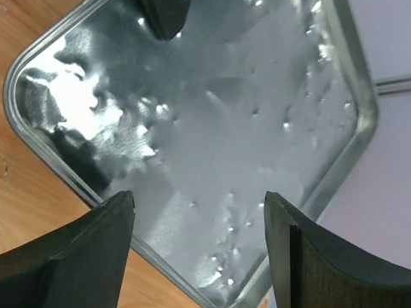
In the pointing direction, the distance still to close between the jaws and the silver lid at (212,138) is 1.6 inches.
